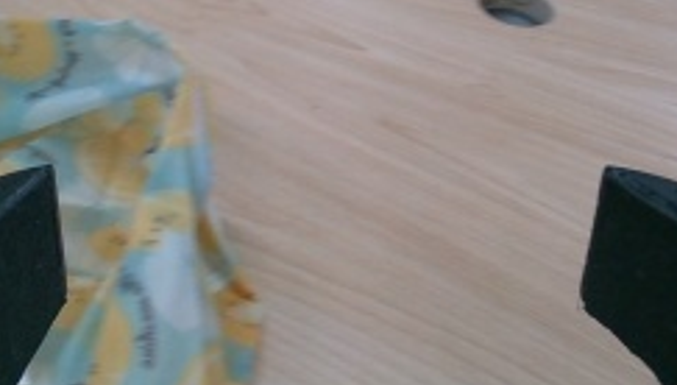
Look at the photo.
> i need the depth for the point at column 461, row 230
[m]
0.28
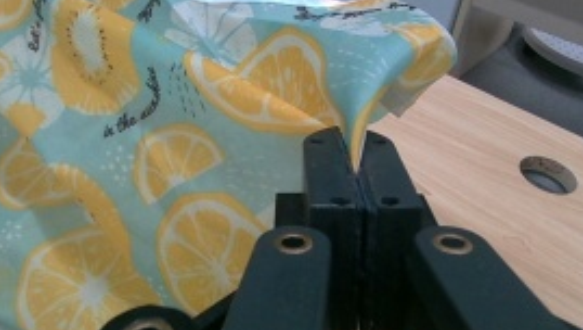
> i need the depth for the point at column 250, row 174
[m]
0.16
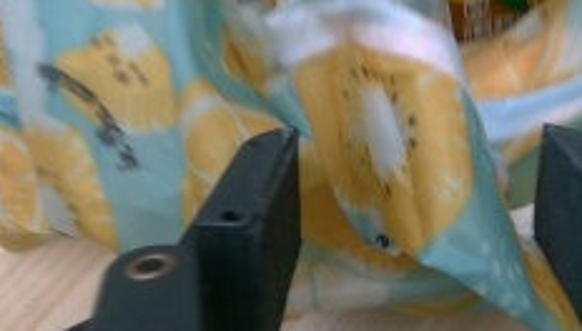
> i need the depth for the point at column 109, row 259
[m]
0.19
